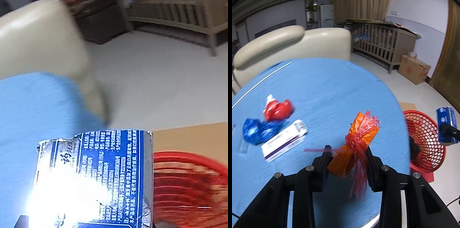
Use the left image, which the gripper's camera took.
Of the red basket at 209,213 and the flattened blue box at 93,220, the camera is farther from the red basket.
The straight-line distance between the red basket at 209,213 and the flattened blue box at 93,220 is 11 inches.
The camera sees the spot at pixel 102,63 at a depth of 85 inches.
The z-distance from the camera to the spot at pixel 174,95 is 56 inches.
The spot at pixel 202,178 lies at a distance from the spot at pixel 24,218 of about 10 inches.
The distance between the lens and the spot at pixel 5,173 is 11 inches.
